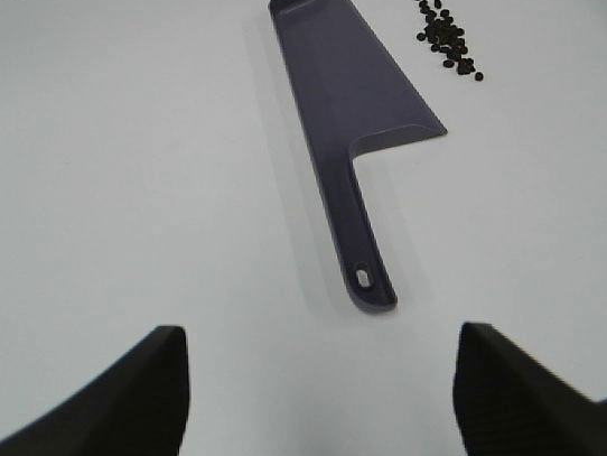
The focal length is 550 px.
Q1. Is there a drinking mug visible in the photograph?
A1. No, there is not.

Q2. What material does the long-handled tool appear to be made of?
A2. It appears to be plastic.

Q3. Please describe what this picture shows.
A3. The picture shows a dark, flat-bladed tool with a long handle lying on a pale surface, with a cluster of small dark pieces near it and two blurred dark gripper tips at the lower edge.

Q4. What distance is pixel (192, 448) from the camera at, in mm? Return JSON.
A4. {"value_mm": 346}

Q5. What distance is pixel (460, 441) from the camera at, in mm? Return JSON.
A5. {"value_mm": 335}

Q6. I'd like the distance from the camera to the beans at (446, 36). Use mm. Return JSON.
A6. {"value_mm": 522}

Q7. What's the depth to pixel (142, 90), in mm? Return JSON.
A7. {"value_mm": 513}

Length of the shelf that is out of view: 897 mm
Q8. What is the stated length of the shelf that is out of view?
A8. 897 mm

